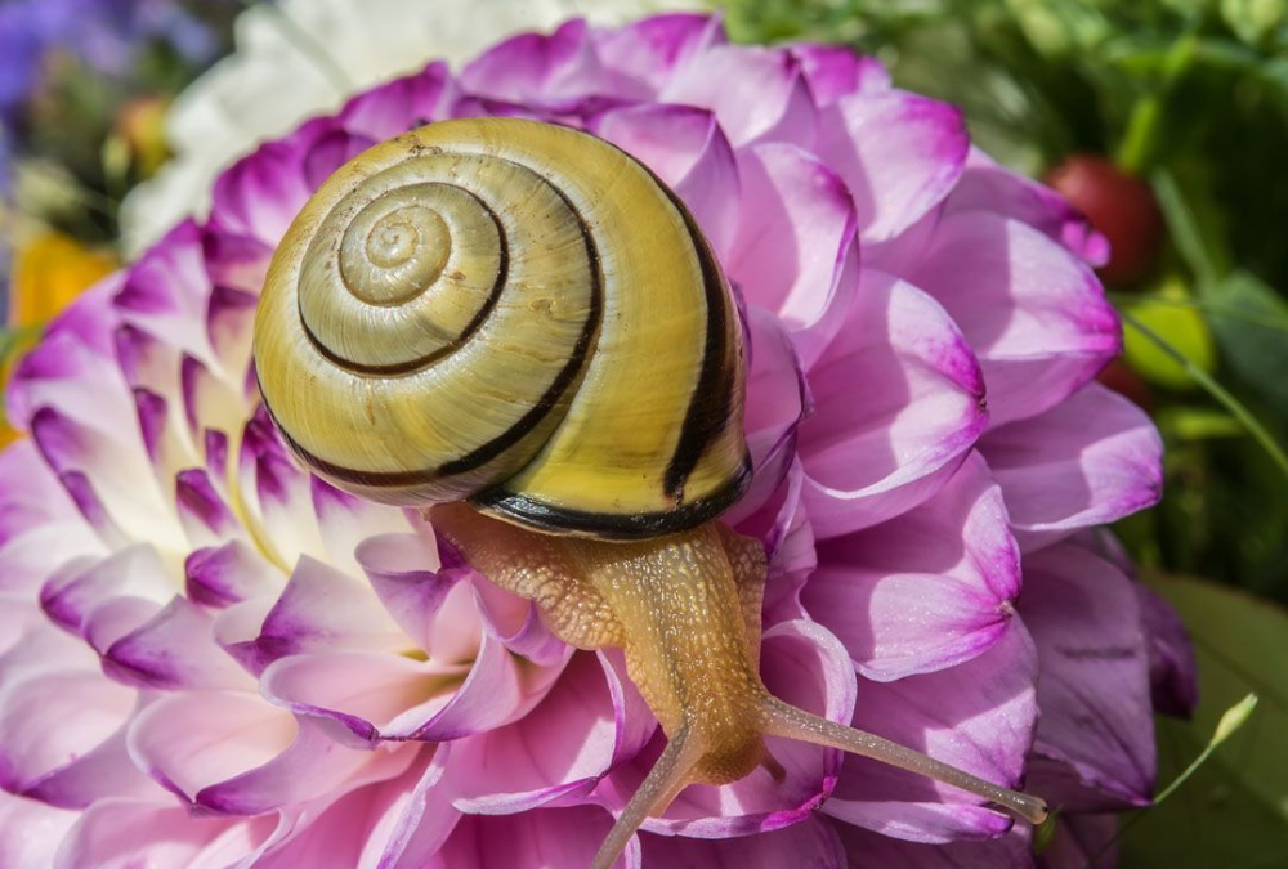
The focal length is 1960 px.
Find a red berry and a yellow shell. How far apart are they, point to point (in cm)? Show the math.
Red berry: pixel (1113, 213), depth ~ 11.5 cm
Yellow shell: pixel (506, 335), depth ~ 8.1 cm
Offset across the image ~ 3.4 cm
Depth offset = 11.5 - 8.1 = 3.4 cm
Distance = sqrt(offset across the image**2 + depth offset**2) = sqrt(3.4**2 + 3.4**2) = 4.8 cm
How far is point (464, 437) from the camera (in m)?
0.08
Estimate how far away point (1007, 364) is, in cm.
8.8
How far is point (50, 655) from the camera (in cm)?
9.6
